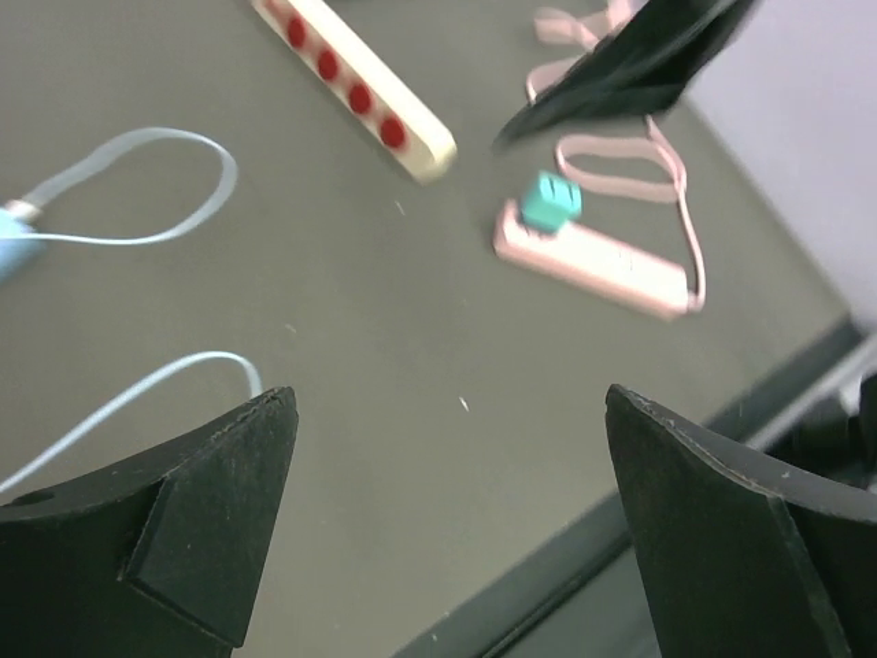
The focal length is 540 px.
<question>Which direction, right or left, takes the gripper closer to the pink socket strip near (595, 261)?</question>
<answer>right</answer>
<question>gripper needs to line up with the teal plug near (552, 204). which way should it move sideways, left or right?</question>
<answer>right</answer>
